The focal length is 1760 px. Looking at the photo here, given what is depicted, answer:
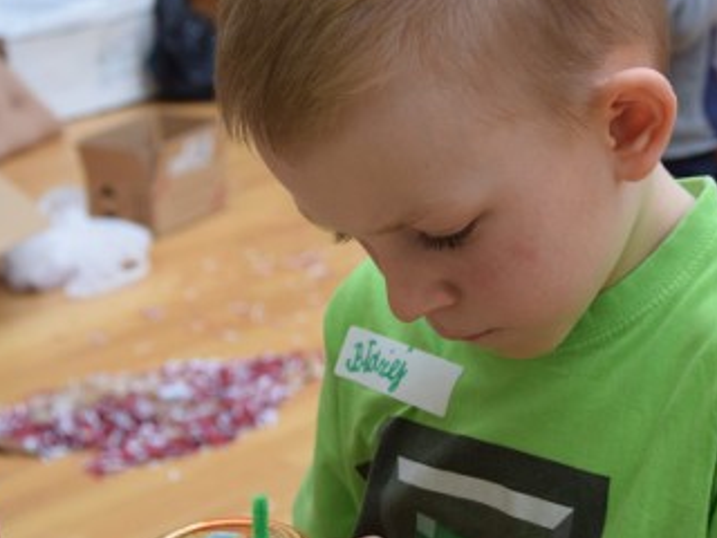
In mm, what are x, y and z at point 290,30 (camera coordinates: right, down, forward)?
(-35, -121, 902)

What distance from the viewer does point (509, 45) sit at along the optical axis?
3.00 ft

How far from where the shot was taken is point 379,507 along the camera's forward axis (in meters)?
1.12

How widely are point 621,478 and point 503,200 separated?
190 millimetres

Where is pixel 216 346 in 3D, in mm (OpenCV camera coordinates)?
(-297, 162, 3719)

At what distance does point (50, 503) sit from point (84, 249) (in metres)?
1.10

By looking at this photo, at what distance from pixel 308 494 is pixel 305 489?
10 mm

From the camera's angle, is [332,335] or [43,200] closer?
[332,335]

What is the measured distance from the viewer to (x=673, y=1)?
7.26ft

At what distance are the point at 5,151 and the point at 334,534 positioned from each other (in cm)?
351

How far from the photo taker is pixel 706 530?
0.98 meters

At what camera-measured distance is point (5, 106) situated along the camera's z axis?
4647 mm

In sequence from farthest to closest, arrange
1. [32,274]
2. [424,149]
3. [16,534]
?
[32,274]
[16,534]
[424,149]

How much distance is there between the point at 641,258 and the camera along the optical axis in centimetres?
104

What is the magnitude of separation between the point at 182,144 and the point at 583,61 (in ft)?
11.6

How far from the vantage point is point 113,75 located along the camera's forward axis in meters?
5.47

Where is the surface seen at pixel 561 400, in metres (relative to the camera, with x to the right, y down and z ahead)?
(0.12, 0.08, 1.04)

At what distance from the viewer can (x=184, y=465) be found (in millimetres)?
3219

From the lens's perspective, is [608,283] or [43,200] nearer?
[608,283]

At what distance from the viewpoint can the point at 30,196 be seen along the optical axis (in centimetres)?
440

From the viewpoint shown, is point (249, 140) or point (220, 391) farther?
point (220, 391)

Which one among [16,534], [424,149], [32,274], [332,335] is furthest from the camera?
[32,274]

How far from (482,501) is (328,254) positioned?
3.22 m
